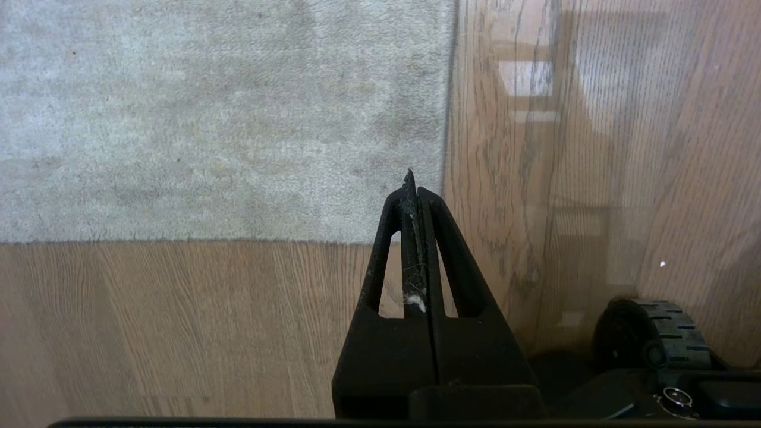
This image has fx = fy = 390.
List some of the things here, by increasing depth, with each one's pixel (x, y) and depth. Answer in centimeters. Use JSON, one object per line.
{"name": "beige rug", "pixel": [120, 119], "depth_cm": 47.1}
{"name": "black rubber wheel", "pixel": [629, 333], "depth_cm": 49.0}

